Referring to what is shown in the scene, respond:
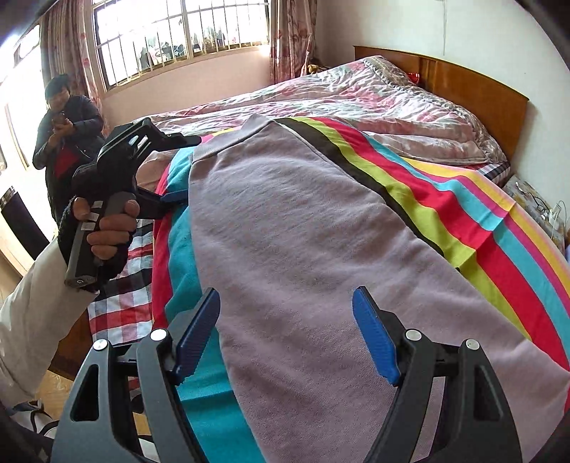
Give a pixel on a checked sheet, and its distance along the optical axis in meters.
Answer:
(121, 296), 0.384 meters

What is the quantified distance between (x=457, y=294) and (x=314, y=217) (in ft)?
0.537

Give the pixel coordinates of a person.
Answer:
[64, 125]

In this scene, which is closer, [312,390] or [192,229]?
[312,390]

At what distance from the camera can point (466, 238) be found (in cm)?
20.3

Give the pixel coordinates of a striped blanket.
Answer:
(445, 199)

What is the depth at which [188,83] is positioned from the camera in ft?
4.797

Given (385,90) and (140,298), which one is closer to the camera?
(140,298)

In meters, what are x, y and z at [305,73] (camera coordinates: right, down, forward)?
(0.163, -1.429, 1.539)

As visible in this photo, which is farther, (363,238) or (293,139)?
(293,139)

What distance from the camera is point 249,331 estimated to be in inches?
6.26

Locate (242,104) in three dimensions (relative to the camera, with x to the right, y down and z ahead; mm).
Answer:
(-266, -791, 1130)

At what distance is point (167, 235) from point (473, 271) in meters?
0.373

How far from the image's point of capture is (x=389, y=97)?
1042mm

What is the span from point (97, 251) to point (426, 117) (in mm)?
1305

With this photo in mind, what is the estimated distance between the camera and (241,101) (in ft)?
3.718

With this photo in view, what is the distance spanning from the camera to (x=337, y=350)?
146mm

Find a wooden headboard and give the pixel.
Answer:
[473, 93]

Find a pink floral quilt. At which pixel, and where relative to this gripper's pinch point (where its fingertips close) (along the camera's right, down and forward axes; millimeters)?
(356, 100), offset (432, -882, 996)

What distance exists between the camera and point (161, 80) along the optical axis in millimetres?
1320

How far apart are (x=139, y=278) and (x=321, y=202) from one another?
43.1cm

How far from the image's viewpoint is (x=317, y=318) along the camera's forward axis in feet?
0.527
